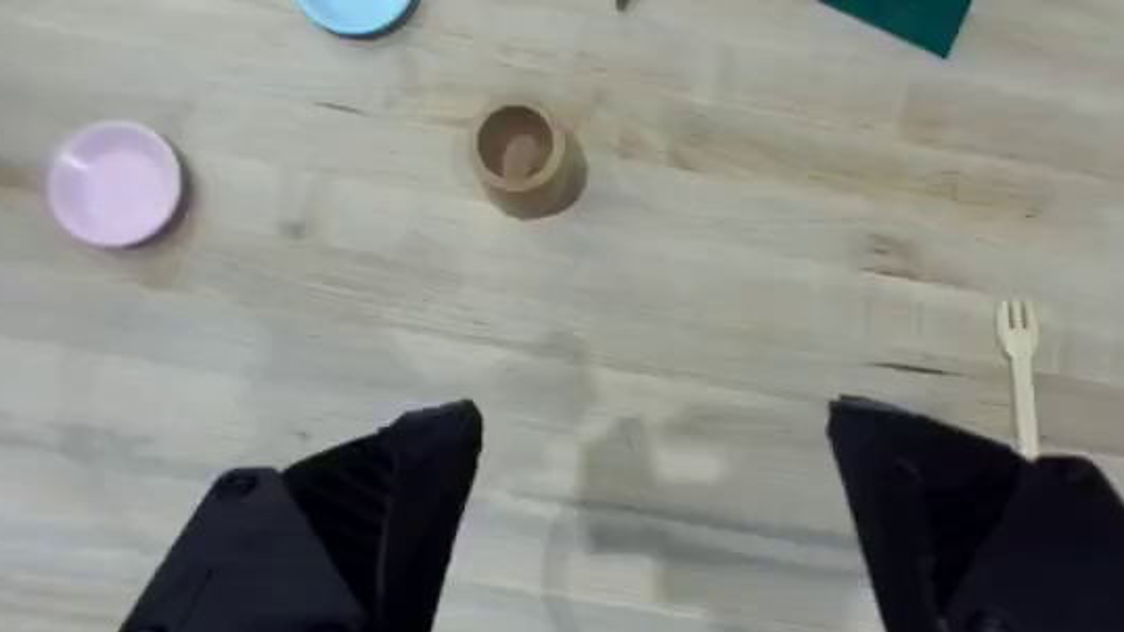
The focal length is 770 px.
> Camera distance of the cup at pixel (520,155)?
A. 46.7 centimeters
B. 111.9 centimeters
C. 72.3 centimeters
A. 46.7 centimeters
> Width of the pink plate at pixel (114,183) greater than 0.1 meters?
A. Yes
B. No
B. No
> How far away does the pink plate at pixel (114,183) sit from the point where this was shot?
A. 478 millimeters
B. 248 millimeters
A. 478 millimeters
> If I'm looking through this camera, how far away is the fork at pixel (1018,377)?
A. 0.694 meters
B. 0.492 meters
B. 0.492 meters
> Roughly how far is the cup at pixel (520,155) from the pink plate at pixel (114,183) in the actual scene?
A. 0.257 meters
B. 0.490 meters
A. 0.257 meters
